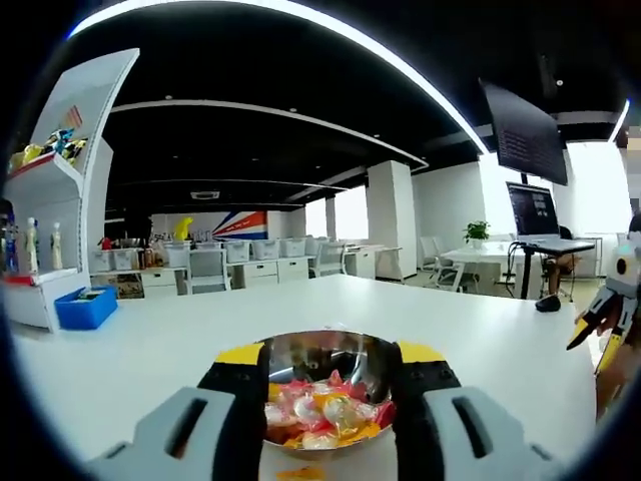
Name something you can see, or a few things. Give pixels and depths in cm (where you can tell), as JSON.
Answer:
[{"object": "white table", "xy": [150, 351]}, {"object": "round shiny steel bowl", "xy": [331, 363], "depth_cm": 22.8}]

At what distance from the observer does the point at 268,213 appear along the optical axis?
5913 mm

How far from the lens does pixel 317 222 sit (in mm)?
6029

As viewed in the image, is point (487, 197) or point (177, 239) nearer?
point (177, 239)

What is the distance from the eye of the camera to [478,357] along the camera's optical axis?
26.2 centimetres

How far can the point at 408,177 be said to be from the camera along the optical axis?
429.2 cm

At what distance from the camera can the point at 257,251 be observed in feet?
7.66

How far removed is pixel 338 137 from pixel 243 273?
2726 millimetres

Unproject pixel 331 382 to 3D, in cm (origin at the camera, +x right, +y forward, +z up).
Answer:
(0.3, 19.9, -15.4)

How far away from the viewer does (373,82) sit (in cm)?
202.7

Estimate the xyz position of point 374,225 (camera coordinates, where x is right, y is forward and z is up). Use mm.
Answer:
(1002, 4553, 394)

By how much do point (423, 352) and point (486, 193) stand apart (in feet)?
15.95

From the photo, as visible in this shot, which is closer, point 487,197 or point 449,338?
point 449,338

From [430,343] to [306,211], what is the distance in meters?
6.00

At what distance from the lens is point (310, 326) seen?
1.665ft

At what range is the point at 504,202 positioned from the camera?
312.8 cm

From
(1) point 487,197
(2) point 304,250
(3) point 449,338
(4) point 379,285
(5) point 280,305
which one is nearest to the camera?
(3) point 449,338

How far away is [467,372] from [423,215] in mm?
5073
